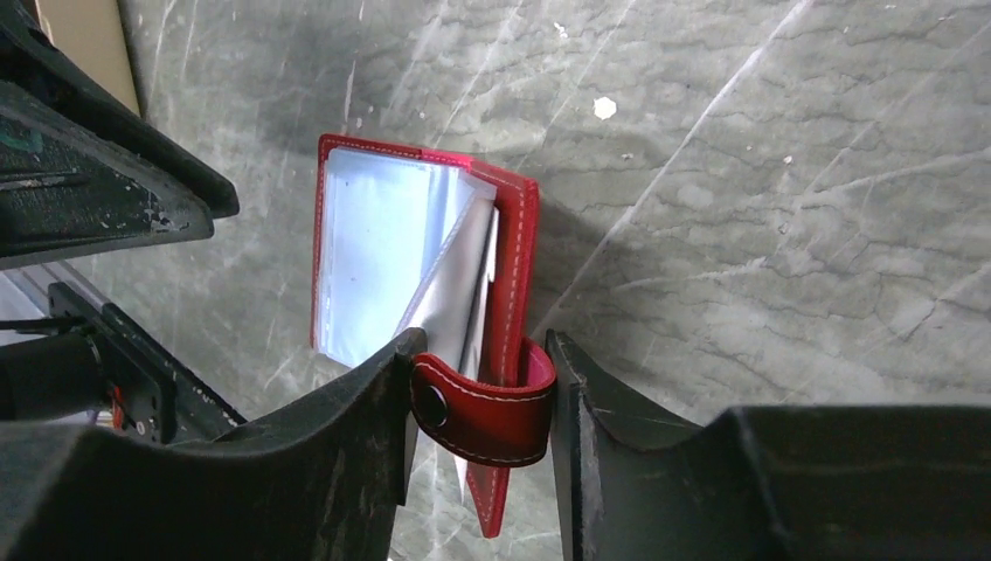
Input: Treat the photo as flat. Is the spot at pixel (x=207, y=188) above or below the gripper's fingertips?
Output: The spot at pixel (x=207, y=188) appears above the gripper's fingertips in the photo.
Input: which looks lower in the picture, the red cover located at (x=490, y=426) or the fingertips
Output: The red cover located at (x=490, y=426) is lower in the picture.
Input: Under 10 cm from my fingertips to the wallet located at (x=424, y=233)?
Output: Yes.
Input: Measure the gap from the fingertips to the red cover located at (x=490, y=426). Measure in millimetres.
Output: It's 35 mm.
